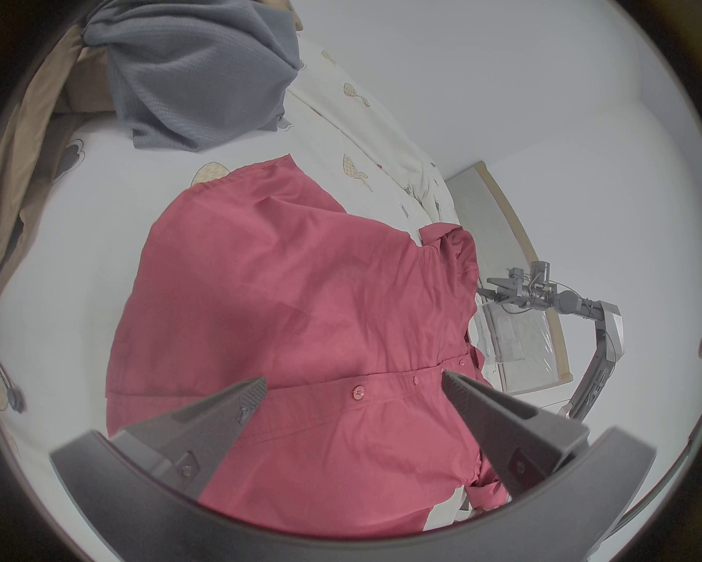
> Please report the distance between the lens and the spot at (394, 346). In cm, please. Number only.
20.7
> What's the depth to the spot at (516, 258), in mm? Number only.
889
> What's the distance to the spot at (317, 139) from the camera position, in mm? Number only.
271
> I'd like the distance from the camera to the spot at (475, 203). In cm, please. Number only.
108.9
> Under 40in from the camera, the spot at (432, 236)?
yes
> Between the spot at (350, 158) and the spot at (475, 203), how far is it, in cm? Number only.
116.9
